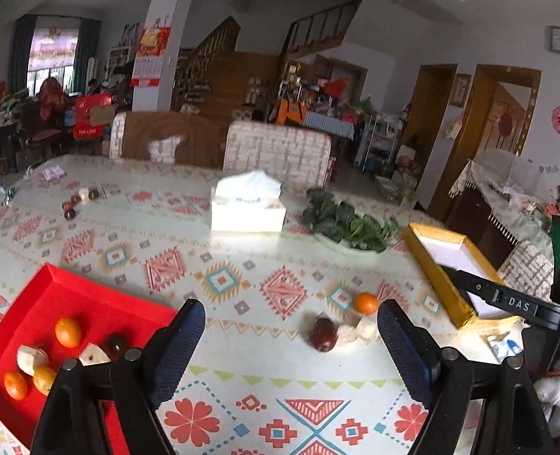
Determine whether the surface at (257, 409) is positioned farther from the camera than the yellow box near (443, 252).
no

The dark red fruit near (116, 343) is how far from the camera?
20.2 cm

I want to know how far the surface at (229, 377) is from the camera.
22.9 cm

How much further away from here is the surface at (317, 143) than the surface at (114, 329)?
70.9 cm

Do you think the surface at (86, 297) or the surface at (391, 435) is closer to the camera?
the surface at (391, 435)

Depth of the surface at (360, 91) from the viewer?
410.7 cm

Work out how far the yellow box near (443, 252) is from the dark red fruit near (116, 343).
70.2 cm

